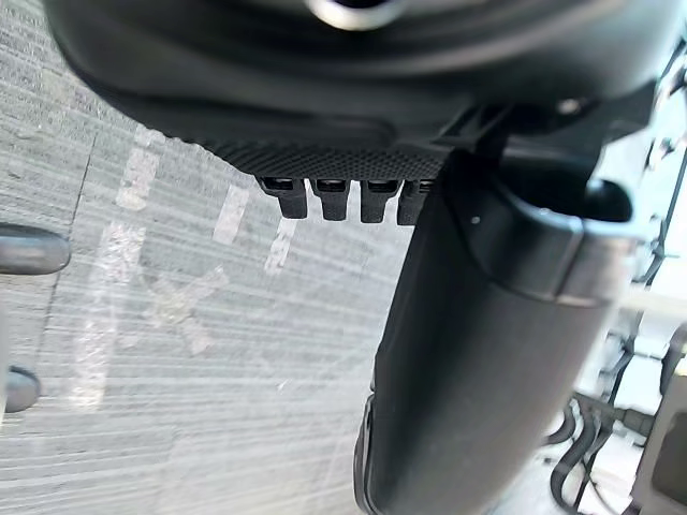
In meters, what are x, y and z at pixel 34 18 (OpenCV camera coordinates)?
(-0.401, -0.321, 0.369)

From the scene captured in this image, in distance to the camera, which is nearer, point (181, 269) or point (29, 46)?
point (29, 46)

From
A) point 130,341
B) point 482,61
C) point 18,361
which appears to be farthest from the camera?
point 130,341

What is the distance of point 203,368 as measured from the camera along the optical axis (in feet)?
2.067

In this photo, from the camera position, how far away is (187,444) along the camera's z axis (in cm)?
63.6

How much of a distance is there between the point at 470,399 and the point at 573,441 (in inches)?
50.99

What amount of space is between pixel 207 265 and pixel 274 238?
0.139 metres

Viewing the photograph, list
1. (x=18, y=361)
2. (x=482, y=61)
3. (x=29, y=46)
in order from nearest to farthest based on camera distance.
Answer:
(x=482, y=61), (x=29, y=46), (x=18, y=361)

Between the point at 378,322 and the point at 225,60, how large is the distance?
877 millimetres

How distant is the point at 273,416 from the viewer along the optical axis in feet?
2.452

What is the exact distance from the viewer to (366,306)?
0.861 metres

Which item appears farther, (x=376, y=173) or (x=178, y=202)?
(x=178, y=202)

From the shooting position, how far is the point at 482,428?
0.054m

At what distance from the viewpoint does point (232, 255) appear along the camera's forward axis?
0.621m

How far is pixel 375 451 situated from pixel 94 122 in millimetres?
580

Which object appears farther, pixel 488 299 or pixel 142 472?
pixel 142 472

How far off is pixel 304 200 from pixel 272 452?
791 mm

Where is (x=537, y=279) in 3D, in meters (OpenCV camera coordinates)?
(0.024, 0.000, 0.043)

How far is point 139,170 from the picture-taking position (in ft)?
1.611

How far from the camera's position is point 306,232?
707 mm

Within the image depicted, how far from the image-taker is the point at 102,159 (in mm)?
457

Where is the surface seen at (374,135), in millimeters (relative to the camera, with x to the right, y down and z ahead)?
(2, -23, 51)

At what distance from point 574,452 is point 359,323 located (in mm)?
821
